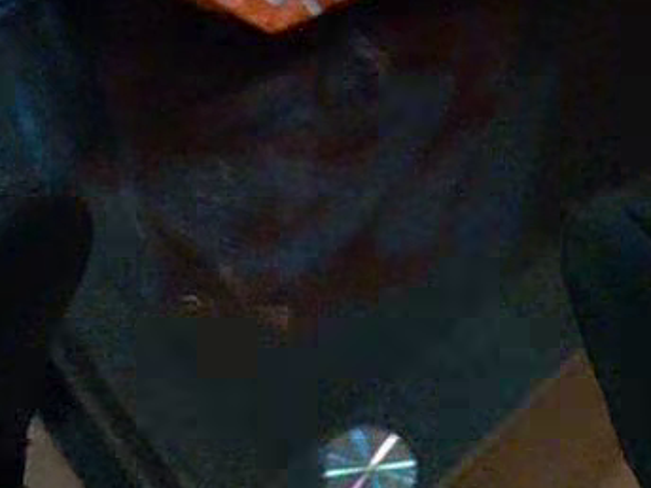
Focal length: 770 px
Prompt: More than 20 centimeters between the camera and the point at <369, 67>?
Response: Yes

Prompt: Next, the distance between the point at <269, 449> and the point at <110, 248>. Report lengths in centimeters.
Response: That's roughly 11.7 centimeters.

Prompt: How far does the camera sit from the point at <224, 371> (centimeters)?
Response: It's 29.2 centimeters away.

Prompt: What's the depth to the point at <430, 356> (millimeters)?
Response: The depth is 294 millimeters.

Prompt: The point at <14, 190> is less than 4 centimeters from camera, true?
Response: No

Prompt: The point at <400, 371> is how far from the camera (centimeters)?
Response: 29.0 centimeters, roughly.

